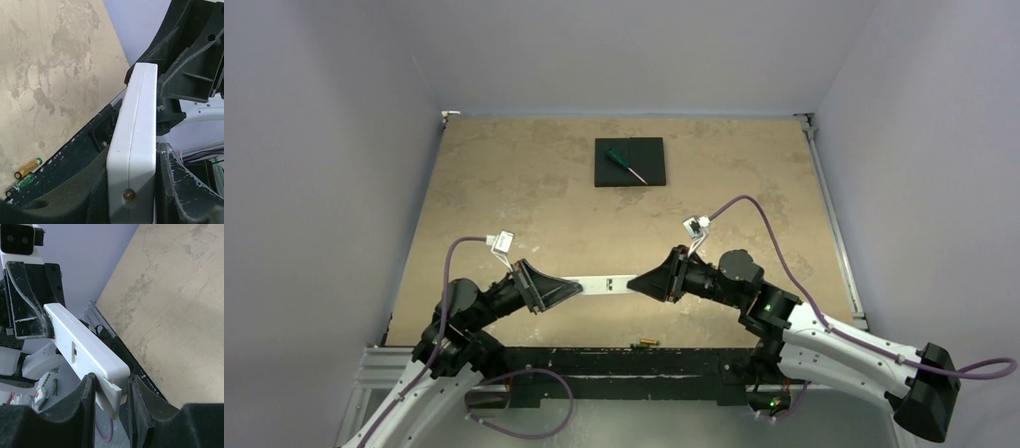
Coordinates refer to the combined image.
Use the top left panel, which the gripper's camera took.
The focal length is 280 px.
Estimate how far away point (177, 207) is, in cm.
3.3
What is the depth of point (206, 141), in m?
0.90
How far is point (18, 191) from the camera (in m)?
0.33
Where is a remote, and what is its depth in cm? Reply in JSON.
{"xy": [134, 130], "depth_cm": 12.8}
